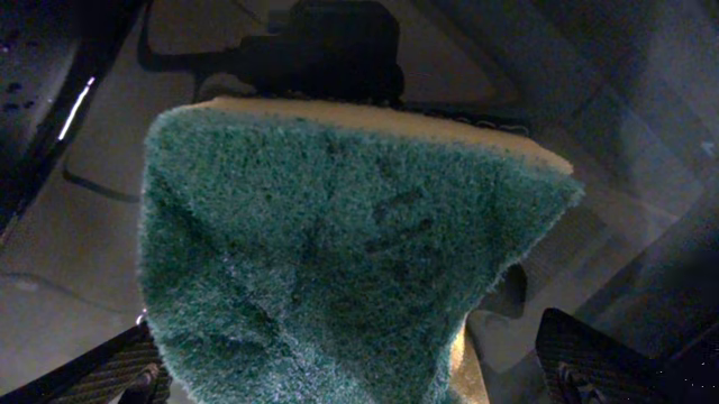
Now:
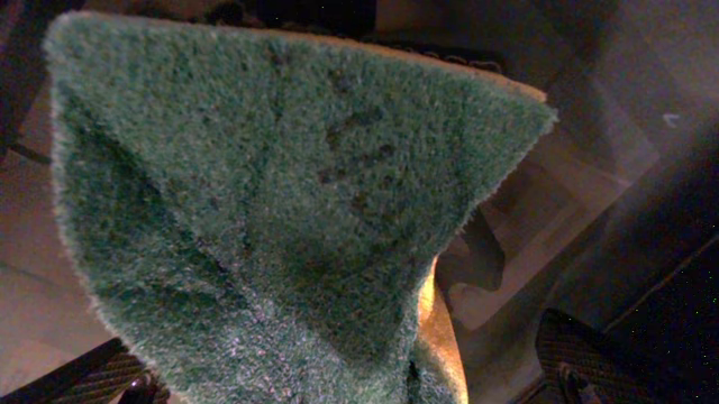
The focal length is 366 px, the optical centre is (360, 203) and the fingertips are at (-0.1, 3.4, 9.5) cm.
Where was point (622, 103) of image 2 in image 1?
[655, 130]
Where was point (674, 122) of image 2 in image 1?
[714, 152]
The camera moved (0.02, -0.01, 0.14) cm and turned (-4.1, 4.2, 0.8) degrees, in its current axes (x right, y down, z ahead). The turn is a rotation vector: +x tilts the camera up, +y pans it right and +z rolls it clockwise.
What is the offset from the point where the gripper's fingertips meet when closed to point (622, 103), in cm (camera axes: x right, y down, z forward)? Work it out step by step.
Same point in image 1: (655, 130)
Lens distortion: small
With the camera's turn undone = (655, 130) rotated by (4.1, -4.2, -0.8) degrees = (616, 103)
Parallax in x = 616 - 622 = -6 px, too small to triangulate
Depth by eye: about 8.8 cm
Right of the camera = (x - centre x) * depth / focal length = (622 - 360) * 8.8 / 366 = 6.3 cm
Down from the camera = (y - centre y) * depth / focal length = (103 - 203) * 8.8 / 366 = -2.4 cm
From the fingertips = (right, down, depth) - fingertips = (6.3, -2.4, 8.8) - (-0.1, 3.4, 9.5) = (6.4, -5.8, -0.7) cm
Between the fingers? no
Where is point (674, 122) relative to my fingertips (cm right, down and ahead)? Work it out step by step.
Same point in image 1: (714, 152)
Lens distortion: small
With the camera's turn undone = (714, 152) rotated by (4.1, -4.2, -0.8) degrees = (668, 125)
Parallax in x = 668 - 674 = -6 px, too small to triangulate
Depth by eye: about 9.2 cm
Right of the camera = (x - centre x) * depth / focal length = (674 - 360) * 9.2 / 366 = 7.9 cm
Down from the camera = (y - centre y) * depth / focal length = (122 - 203) * 9.2 / 366 = -2.0 cm
From the fingertips = (right, down, depth) - fingertips = (7.9, -2.0, 9.2) - (-0.1, 3.4, 9.5) = (8.0, -5.4, -0.3) cm
Between the fingers? no
